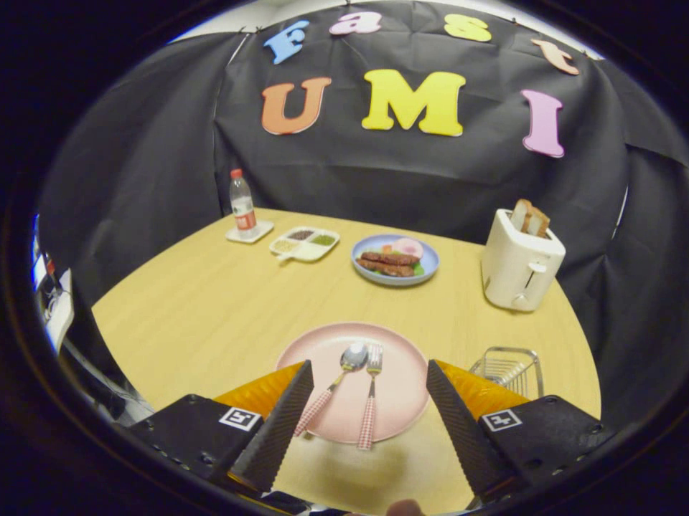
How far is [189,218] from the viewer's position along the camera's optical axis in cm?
89.8

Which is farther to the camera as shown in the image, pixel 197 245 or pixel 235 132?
pixel 235 132

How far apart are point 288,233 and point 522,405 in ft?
2.149

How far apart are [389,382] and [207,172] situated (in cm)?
111.0

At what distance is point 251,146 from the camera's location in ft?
2.709

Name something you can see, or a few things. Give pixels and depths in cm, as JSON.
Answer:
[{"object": "pink plate", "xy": [401, 387], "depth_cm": 24.2}, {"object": "fork", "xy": [371, 391], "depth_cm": 24.0}, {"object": "table", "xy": [200, 315], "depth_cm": 36.0}, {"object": "divided condiment tray", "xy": [304, 244], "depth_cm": 58.9}, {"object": "spoon", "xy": [336, 379], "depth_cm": 25.9}, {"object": "white toaster", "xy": [519, 268], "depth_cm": 32.0}]

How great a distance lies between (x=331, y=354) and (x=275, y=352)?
84 millimetres

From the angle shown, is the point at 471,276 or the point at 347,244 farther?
the point at 347,244

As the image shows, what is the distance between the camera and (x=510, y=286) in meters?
0.345

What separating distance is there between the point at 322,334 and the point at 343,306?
0.097 m

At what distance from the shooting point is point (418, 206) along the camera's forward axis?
75.1 centimetres

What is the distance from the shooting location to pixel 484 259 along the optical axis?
0.504 m

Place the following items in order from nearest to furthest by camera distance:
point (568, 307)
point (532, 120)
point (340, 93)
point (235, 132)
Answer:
1. point (568, 307)
2. point (532, 120)
3. point (340, 93)
4. point (235, 132)

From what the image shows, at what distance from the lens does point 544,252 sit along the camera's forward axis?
0.285m

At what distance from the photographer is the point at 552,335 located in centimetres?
27.9

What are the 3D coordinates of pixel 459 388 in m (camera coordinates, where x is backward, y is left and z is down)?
(-0.090, -0.057, 0.079)

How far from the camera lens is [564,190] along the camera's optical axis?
19.75 inches

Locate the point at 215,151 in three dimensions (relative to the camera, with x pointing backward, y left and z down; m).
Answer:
(-0.820, 0.613, -0.551)
